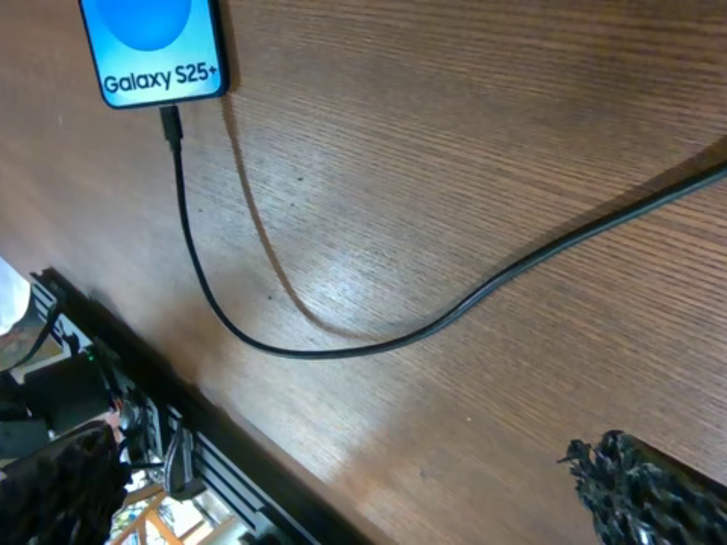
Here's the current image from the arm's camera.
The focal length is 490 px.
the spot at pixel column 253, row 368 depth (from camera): 34.4 cm.
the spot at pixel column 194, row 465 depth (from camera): 41.6 cm.
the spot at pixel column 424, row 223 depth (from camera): 21.6 cm.
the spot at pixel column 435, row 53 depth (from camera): 19.0 cm.
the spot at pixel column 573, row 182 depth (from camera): 17.1 cm.
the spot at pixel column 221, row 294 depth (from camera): 34.3 cm.
